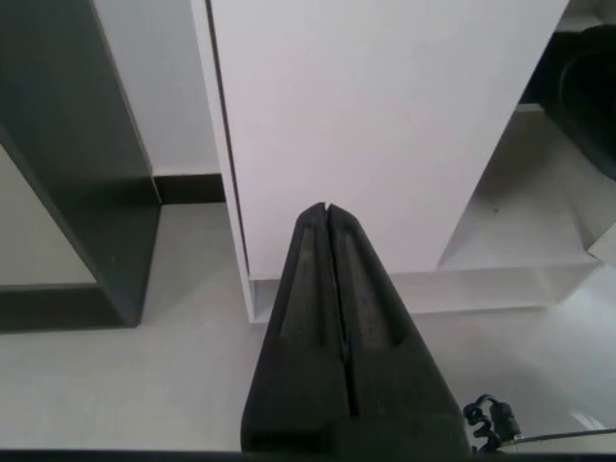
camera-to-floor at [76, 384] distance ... 17.5 inches
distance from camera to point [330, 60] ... 9.2 inches
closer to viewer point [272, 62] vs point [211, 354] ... point [272, 62]
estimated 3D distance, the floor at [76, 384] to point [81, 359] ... 1.1 inches
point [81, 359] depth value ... 18.1 inches
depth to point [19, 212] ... 12.3 inches
